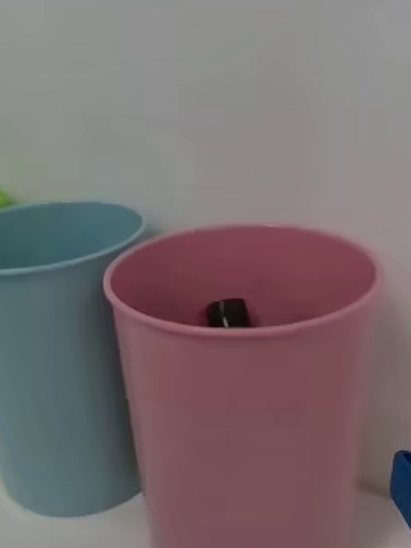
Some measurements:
(1) The spot at (28, 251) vs the spot at (235, 343): is the first one nearer the camera? Reply YES or NO.
Solution: NO.
(2) The spot at (81, 166) vs the spot at (341, 20): is the first one nearer the camera? Reply YES or NO.
Solution: NO.
(3) The spot at (3, 328) vs the spot at (201, 393): is the first one nearer the camera? Reply YES or NO.
Solution: NO.
(4) The spot at (159, 293): more than 30 cm from the lens or not? Reply YES or NO.
Solution: YES.
